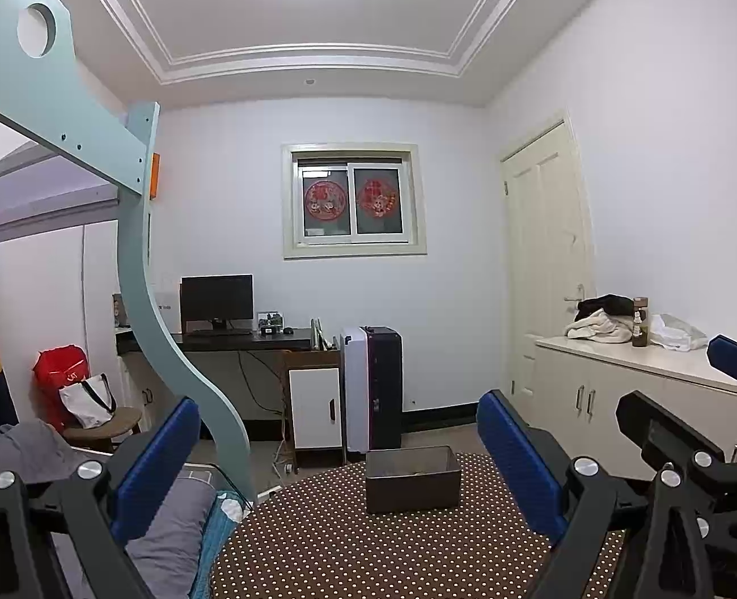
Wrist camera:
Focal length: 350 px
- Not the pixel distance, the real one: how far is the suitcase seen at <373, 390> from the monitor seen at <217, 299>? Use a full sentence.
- The segment joining the suitcase seen at <373, 390> and the monitor seen at <217, 299> has a length of 116 cm.
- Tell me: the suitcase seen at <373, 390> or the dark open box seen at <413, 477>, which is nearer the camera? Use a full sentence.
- Between the suitcase seen at <373, 390> and the dark open box seen at <413, 477>, the one more in the foreground is the dark open box.
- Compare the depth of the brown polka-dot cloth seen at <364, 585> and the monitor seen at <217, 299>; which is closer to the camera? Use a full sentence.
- Of the brown polka-dot cloth seen at <364, 585> and the monitor seen at <217, 299>, the shallower in depth is the brown polka-dot cloth.
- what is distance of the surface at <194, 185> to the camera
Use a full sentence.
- The camera sees the surface at <194, 185> at a depth of 222 cm.
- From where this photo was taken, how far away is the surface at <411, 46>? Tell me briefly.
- The depth at the surface at <411, 46> is 194 cm.
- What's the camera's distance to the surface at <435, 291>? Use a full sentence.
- The photo places the surface at <435, 291> at a depth of 252 cm.
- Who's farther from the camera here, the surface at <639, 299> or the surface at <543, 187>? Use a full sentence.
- For the surface at <639, 299> versus the surface at <543, 187>, the deeper object is the surface at <543, 187>.
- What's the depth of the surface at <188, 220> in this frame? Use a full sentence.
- Measured from the camera, the surface at <188, 220> is 221 cm away.
